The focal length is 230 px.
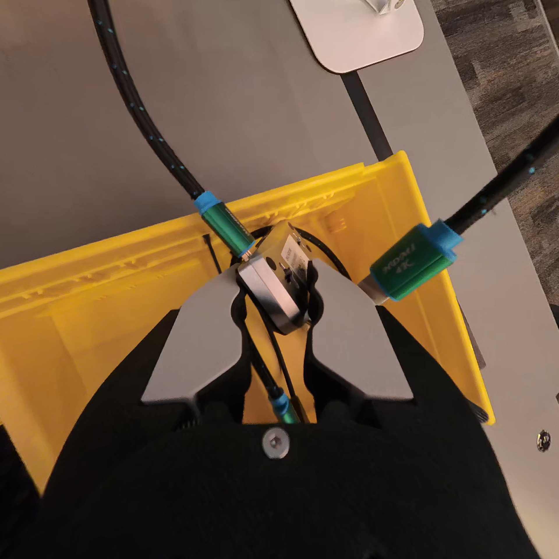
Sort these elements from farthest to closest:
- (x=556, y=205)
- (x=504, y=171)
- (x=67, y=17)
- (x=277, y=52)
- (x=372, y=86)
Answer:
(x=556, y=205), (x=372, y=86), (x=277, y=52), (x=67, y=17), (x=504, y=171)

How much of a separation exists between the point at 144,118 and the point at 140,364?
0.094 m

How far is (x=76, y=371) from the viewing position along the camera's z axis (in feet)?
0.615

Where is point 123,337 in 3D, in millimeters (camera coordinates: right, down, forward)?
(-132, 49, 198)

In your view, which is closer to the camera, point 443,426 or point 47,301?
point 443,426

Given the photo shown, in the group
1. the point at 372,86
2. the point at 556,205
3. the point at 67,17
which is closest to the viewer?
the point at 67,17

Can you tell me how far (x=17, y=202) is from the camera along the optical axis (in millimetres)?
183

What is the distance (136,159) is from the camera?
8.14 inches

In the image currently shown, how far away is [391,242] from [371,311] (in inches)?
4.59

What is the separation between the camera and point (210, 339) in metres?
0.080

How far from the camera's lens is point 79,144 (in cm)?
19.5

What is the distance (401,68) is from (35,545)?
43.9cm

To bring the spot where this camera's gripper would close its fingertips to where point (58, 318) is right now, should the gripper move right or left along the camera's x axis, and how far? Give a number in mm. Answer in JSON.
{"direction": "left", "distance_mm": 172}

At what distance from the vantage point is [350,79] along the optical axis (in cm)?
26.9

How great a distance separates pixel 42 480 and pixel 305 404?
0.198 meters

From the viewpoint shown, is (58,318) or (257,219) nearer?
(257,219)

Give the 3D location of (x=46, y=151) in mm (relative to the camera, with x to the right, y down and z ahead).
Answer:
(-188, -103, 189)

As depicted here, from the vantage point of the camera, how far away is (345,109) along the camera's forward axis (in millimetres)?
266

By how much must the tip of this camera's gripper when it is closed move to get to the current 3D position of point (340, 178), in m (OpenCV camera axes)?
(0.041, -0.059, 0.006)

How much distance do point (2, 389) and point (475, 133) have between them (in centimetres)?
53.8

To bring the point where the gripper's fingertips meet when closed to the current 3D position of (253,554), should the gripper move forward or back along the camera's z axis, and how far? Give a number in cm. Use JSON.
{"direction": "back", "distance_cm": 10.8}

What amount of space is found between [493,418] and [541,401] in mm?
308

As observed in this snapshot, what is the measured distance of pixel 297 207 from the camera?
0.163 m

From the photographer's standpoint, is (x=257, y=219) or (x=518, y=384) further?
(x=518, y=384)

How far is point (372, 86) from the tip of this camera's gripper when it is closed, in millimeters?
281

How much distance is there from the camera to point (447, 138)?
0.307m

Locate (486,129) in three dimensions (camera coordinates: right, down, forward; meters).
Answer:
(1.191, -0.861, 1.350)
